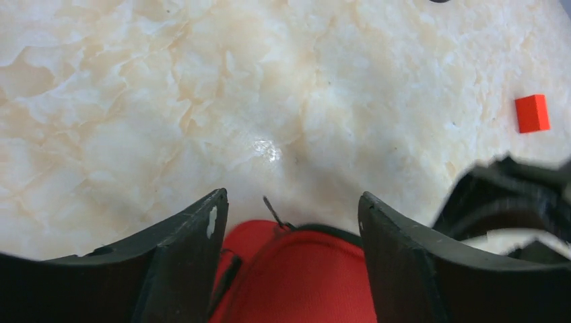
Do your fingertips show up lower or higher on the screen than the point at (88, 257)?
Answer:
higher
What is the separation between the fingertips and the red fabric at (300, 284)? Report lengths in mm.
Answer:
135
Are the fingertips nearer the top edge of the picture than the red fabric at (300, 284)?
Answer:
yes
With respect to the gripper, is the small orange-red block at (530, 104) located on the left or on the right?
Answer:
right
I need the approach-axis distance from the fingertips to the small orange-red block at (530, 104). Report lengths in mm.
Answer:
239
